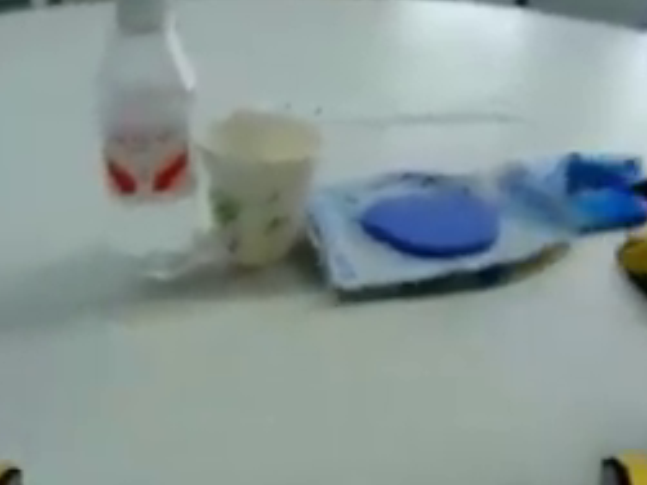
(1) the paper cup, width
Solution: 5.7 cm wide.
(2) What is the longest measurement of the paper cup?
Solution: Around 9.5 cm long.
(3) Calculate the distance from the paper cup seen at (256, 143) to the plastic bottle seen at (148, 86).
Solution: approx 9.0 cm
